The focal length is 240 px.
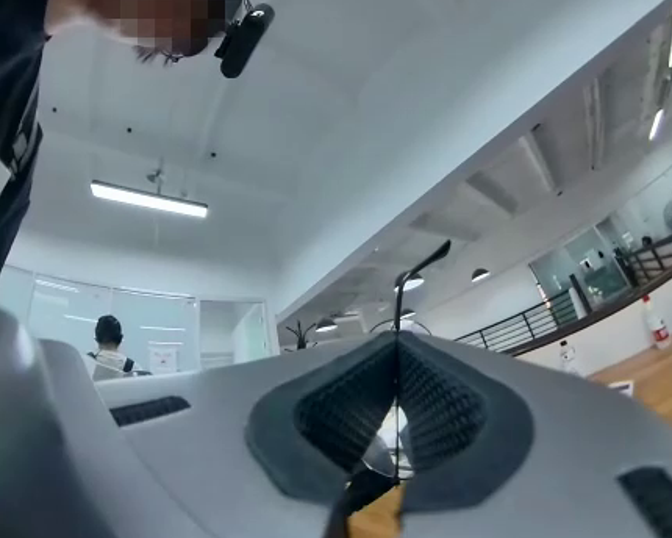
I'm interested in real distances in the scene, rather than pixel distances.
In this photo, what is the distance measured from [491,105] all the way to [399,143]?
2.683 feet

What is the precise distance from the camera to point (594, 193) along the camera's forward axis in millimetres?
2917

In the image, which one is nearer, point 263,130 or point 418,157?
point 418,157

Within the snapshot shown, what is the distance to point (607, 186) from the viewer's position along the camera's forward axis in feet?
8.737

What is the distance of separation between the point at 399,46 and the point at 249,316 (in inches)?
162.24

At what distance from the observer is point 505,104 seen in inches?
36.93

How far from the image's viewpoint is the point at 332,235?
2.469 m

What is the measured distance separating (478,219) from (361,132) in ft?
12.496

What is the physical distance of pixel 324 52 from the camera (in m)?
1.712

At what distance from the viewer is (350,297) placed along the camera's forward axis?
239.96 inches

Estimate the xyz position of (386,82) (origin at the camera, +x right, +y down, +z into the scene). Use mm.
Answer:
(424, -1847, 1847)

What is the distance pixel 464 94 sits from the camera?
1.170 meters

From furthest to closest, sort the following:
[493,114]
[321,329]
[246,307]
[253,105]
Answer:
[321,329] → [246,307] → [253,105] → [493,114]

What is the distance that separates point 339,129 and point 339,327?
15.560ft

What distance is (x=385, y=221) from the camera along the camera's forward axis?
5.922 feet

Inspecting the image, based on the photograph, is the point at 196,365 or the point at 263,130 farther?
the point at 196,365

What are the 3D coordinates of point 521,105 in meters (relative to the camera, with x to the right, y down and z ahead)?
(1.029, -0.914, 0.857)

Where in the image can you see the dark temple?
(399,291)
